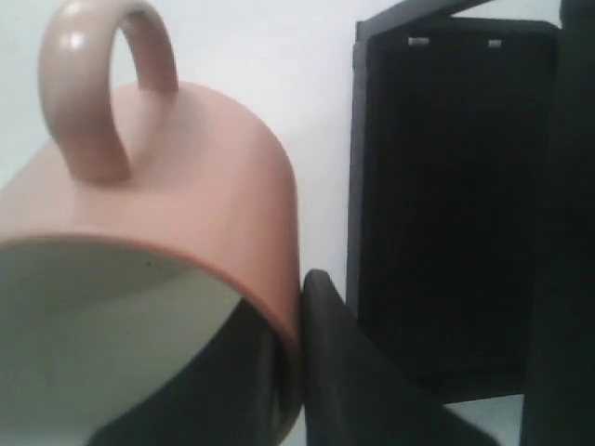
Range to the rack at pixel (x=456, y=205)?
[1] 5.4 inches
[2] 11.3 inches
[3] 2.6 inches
2
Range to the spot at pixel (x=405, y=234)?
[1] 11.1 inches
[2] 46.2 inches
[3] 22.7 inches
1
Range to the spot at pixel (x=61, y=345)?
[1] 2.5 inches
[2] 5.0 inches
2
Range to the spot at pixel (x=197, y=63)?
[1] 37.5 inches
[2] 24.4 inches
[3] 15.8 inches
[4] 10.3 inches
4
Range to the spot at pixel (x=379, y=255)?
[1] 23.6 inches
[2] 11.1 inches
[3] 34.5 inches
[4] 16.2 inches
2
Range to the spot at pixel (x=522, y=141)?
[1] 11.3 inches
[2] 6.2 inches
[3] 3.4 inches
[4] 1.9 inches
1
